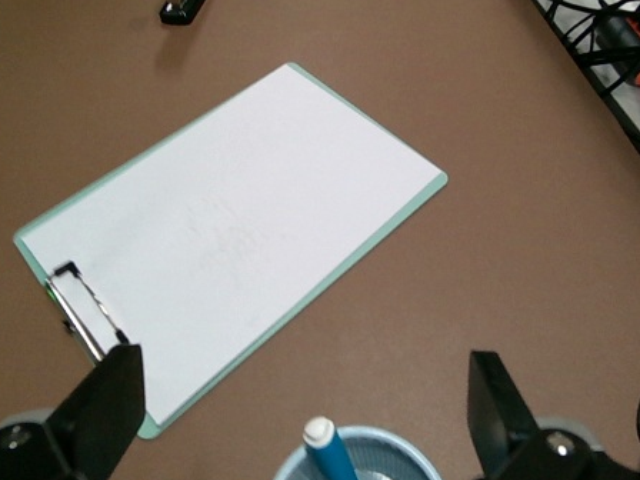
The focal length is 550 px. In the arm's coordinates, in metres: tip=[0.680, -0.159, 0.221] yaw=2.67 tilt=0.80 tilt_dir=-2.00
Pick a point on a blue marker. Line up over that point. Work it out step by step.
Blue marker: pixel (333, 466)
Where the gripper would land: (336, 447)
Offset right in the image ≈ -0.001 m
Offset up in the image ≈ -0.006 m
Image right, in the arm's axes = (cos(yaw), sin(yaw)) = (cos(2.67), sin(2.67)) = (-0.891, 0.454)
Image up, in the arm's axes = (-sin(yaw), cos(yaw)) = (-0.454, -0.891)
Move = offset right × image right + offset up × image up = -0.001 × (-0.891, 0.454) + (-0.006) × (-0.454, -0.891) = (0.004, 0.005) m
New position = tip + move = (0.680, -0.159) + (0.004, 0.005) = (0.684, -0.154) m
Length of the move = √(0.004² + 0.005²) = 0.006 m
Lined up already (within 0.02 m)? 0.006 < 0.02, so yes
